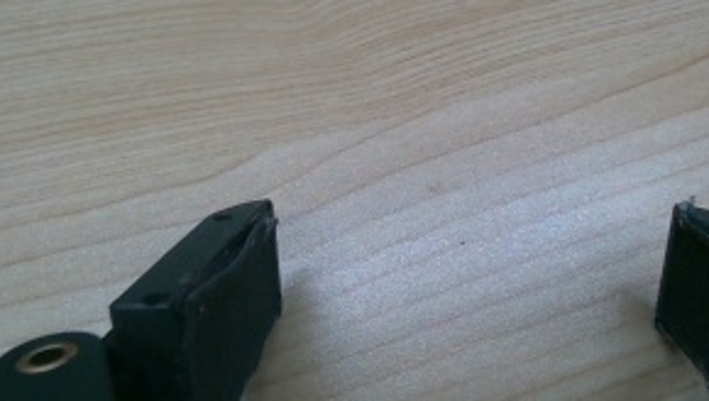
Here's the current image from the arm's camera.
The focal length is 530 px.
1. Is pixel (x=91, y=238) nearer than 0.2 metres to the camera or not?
yes
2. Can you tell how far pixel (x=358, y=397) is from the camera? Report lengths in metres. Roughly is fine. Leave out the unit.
0.10
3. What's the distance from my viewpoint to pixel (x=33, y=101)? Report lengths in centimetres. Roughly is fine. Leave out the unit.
14
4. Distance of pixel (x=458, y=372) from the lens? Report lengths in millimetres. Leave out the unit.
103
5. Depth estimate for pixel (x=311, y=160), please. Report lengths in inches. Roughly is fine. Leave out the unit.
5
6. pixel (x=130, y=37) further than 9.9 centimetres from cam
yes
